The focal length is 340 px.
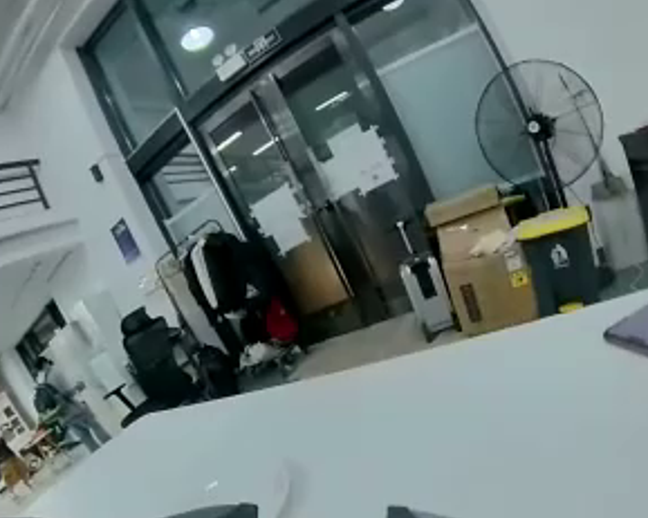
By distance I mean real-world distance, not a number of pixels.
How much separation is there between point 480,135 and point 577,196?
84.1 centimetres

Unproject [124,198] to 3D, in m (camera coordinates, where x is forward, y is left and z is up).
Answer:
(3.302, 2.050, 0.702)

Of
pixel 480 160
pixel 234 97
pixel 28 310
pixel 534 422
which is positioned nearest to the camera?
pixel 534 422

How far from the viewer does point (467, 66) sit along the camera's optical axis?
7.874 feet

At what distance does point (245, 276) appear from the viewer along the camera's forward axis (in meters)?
2.835

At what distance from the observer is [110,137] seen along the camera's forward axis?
3.461m

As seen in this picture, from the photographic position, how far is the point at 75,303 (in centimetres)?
403.0

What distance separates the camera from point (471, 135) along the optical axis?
250.0 cm

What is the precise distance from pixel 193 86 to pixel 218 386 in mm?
2945

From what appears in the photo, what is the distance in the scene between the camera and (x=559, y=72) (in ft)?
6.195

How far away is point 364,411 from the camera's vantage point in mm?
340

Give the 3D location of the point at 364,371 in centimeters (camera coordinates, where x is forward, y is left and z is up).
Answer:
(44.4, -5.6, -15.2)

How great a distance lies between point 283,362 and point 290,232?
1.212 metres

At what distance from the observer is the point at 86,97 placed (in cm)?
336.1

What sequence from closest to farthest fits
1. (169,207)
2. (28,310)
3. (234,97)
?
(234,97) < (169,207) < (28,310)

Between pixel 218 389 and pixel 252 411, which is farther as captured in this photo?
pixel 218 389

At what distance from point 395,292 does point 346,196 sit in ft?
3.037

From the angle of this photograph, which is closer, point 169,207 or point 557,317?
point 557,317

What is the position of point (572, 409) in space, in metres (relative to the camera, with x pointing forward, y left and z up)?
(0.202, -0.189, -0.103)

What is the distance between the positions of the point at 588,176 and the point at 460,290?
3.925 ft

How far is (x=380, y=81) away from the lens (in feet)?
8.549

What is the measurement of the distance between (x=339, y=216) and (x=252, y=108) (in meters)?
1.251

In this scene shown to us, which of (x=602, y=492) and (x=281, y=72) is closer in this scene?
(x=602, y=492)
